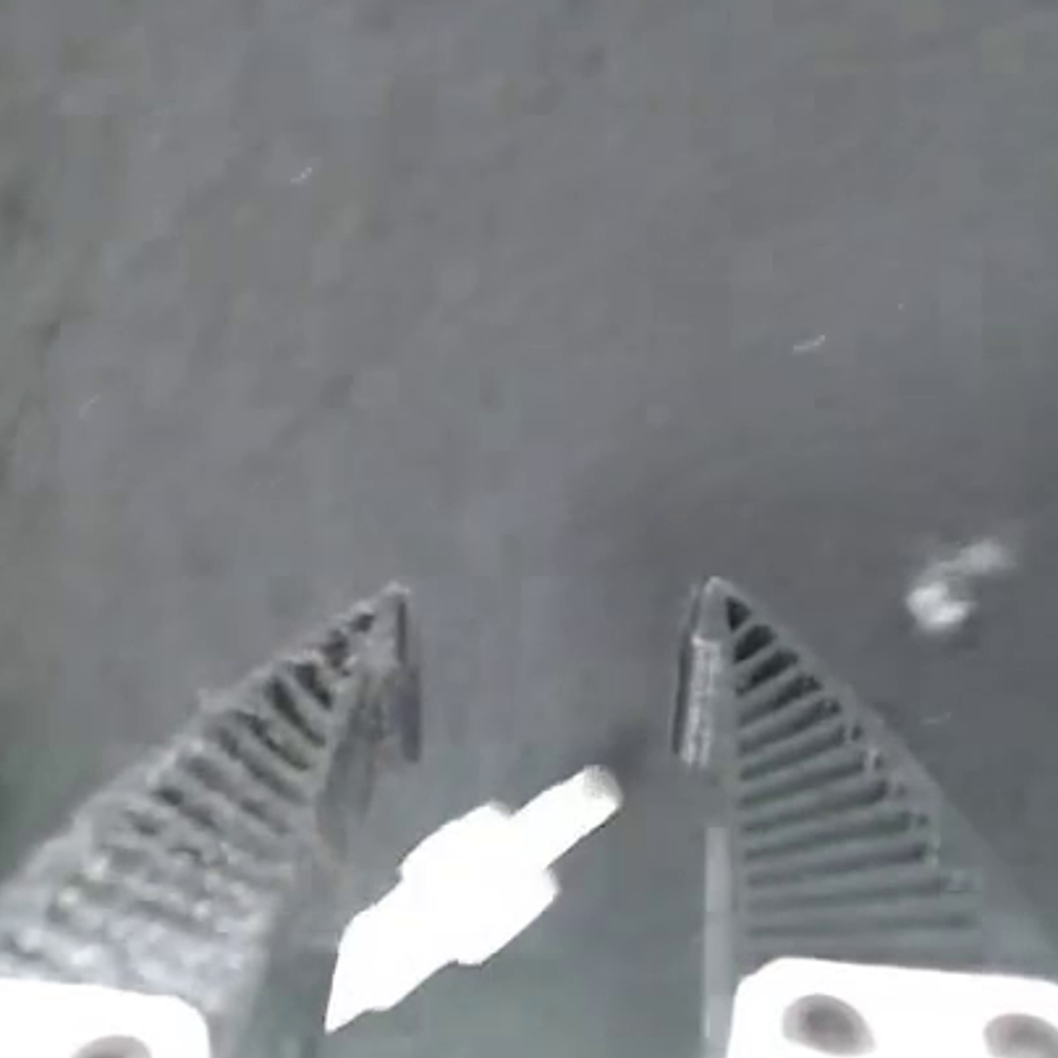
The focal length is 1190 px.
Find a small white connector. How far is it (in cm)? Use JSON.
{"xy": [472, 881], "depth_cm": 15.4}
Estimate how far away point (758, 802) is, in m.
0.10
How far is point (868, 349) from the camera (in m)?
0.15
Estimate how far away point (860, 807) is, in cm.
9.7
